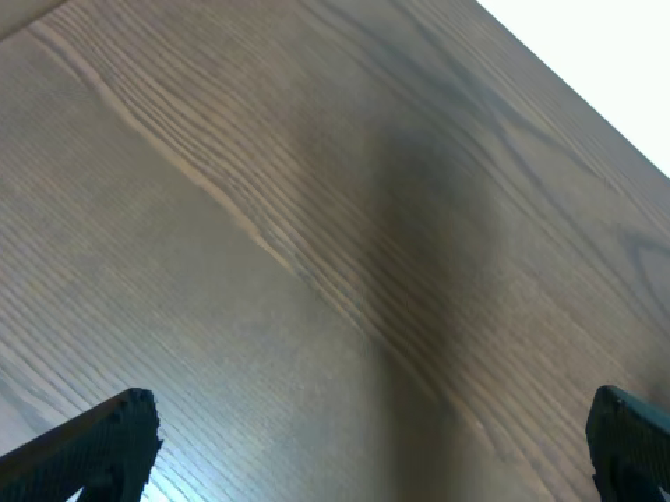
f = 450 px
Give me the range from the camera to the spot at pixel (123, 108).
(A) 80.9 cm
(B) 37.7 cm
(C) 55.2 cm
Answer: B
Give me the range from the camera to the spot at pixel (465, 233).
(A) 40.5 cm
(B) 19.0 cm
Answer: A
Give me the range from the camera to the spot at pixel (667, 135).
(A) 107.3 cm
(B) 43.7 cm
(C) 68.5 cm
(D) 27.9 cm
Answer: B
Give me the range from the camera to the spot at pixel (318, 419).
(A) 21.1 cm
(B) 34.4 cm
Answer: B
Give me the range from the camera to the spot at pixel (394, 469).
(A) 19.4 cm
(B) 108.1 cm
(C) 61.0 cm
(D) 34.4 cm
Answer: D
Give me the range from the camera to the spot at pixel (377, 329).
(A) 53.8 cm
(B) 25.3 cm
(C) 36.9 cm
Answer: C
